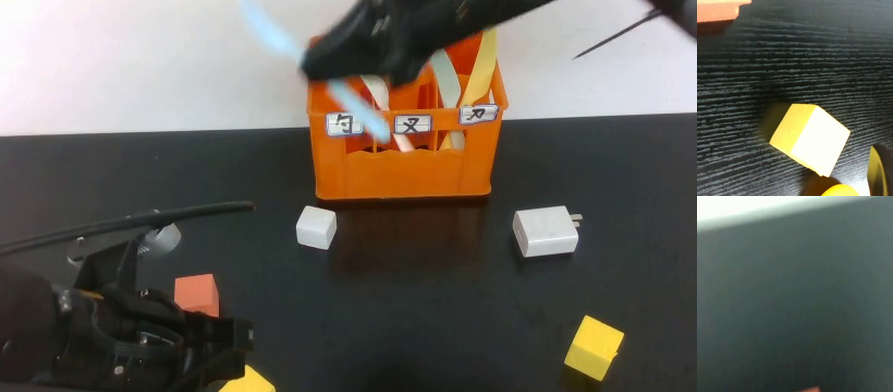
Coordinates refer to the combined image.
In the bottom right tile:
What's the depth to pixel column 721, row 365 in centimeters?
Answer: 44.6 centimetres
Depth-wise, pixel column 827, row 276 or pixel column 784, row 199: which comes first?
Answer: pixel column 827, row 276
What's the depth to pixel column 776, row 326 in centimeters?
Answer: 46.7 centimetres
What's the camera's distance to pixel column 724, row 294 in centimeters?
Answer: 50.2 centimetres
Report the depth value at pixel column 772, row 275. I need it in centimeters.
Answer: 51.1 centimetres
